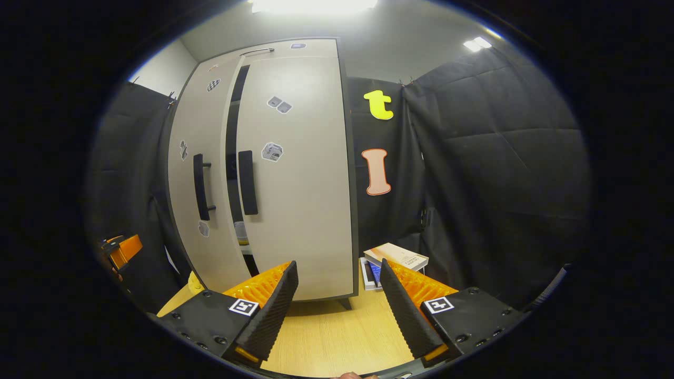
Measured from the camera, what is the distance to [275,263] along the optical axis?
0.33 meters

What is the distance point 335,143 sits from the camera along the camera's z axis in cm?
33.7

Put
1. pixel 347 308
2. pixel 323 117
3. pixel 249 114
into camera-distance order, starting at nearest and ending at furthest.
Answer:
pixel 249 114 < pixel 323 117 < pixel 347 308

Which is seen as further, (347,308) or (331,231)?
(347,308)

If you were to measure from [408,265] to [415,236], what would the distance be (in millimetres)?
463

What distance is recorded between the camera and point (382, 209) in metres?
0.97

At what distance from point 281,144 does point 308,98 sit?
0.13 meters

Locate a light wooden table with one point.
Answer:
(326, 337)

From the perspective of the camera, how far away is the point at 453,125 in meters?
0.64

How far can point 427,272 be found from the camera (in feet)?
2.83

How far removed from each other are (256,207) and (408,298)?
0.921 feet

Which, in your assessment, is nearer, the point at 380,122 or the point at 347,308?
the point at 347,308

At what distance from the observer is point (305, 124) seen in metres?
0.31

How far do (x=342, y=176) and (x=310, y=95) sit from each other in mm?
219

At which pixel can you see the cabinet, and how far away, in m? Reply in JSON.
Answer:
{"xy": [294, 185], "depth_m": 0.322}

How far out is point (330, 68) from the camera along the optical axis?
30.4cm

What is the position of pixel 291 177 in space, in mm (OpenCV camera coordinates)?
(-90, -35, 318)

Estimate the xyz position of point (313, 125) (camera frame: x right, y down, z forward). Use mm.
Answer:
(-50, -161, 316)

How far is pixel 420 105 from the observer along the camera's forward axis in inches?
32.74
